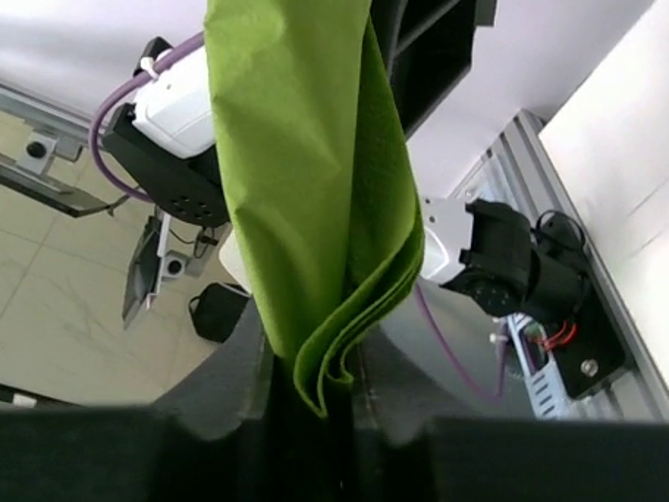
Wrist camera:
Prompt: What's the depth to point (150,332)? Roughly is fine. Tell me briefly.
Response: The depth of point (150,332) is 112 in.

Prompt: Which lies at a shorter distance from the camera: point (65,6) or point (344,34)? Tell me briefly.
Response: Between point (65,6) and point (344,34), the one more in the foreground is point (344,34).

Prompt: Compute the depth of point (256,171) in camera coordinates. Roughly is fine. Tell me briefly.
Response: The camera is separated from point (256,171) by 4 in.

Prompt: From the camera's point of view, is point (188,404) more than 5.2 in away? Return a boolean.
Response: False

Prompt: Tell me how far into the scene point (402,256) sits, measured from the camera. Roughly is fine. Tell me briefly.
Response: The distance between the lens and point (402,256) is 4 in.

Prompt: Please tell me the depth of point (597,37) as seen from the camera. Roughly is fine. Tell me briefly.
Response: Measured from the camera, point (597,37) is 28 in away.

